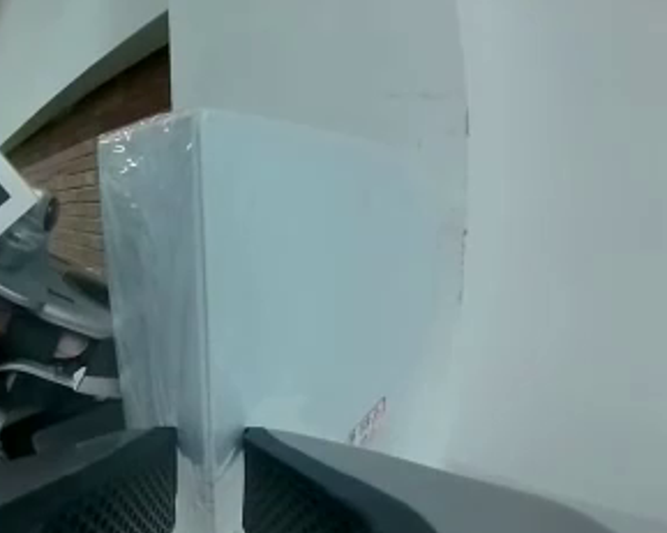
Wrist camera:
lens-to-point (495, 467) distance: 493 mm
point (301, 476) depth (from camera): 82 mm
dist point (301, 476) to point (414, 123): 290 mm
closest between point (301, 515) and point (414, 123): point (301, 515)
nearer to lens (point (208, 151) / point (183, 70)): point (208, 151)
